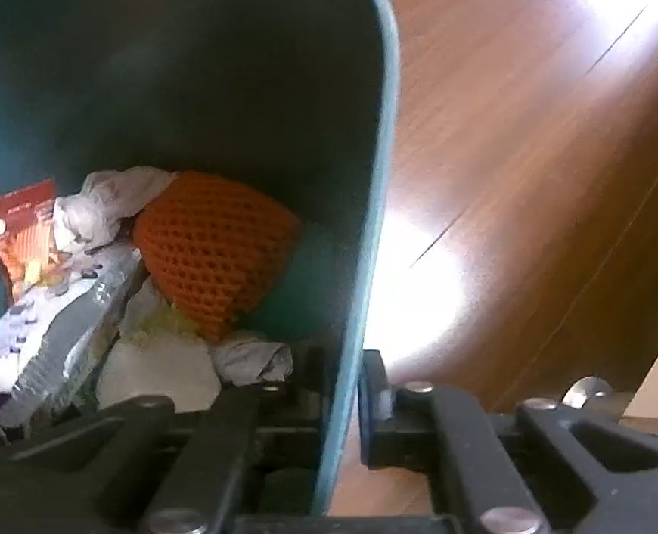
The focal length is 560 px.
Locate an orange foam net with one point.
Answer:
(214, 250)

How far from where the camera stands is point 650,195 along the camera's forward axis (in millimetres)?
534

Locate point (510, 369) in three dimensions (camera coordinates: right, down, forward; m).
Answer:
(0.153, 0.089, 0.459)

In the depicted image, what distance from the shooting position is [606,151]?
527 millimetres

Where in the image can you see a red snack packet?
(17, 234)

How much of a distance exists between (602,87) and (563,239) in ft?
0.63

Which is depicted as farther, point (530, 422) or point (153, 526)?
point (530, 422)

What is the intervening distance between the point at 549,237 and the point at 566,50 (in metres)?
0.22

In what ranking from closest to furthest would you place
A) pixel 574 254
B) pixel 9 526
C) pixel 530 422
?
pixel 9 526 < pixel 530 422 < pixel 574 254

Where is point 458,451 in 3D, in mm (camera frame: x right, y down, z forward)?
(18, 26, 75)

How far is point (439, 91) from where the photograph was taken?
487 mm

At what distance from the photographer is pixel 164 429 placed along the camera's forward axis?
0.287ft

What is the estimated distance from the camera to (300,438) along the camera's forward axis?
0.307ft

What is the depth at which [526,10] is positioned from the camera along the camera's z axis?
20.97 inches

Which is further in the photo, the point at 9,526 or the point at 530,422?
the point at 530,422

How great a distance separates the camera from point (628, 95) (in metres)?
0.55

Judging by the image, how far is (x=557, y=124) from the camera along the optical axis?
1.689ft

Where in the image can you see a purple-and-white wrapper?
[48, 349]

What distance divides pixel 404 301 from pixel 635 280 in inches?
10.07

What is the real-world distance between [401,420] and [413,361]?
350mm
